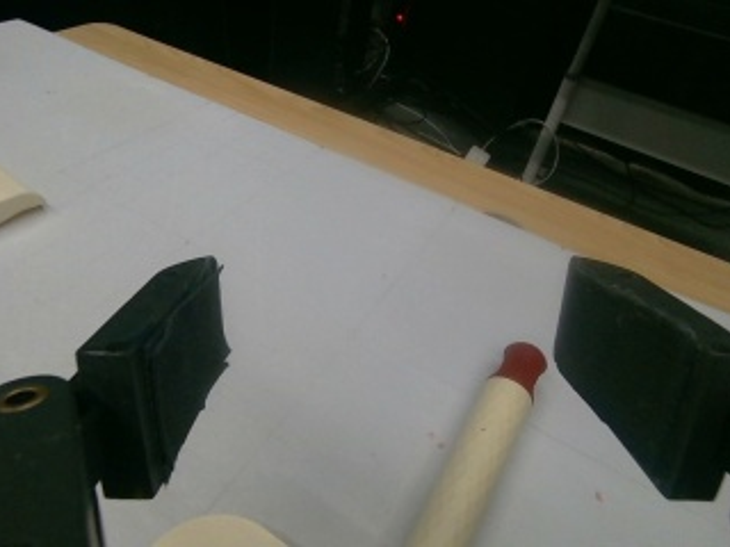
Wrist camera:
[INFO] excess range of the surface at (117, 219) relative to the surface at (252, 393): 8 cm
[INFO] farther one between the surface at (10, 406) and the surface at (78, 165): the surface at (78, 165)
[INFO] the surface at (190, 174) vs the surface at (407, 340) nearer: the surface at (407, 340)
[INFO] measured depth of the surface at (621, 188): 177 cm
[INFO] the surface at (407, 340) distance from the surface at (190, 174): 20 cm
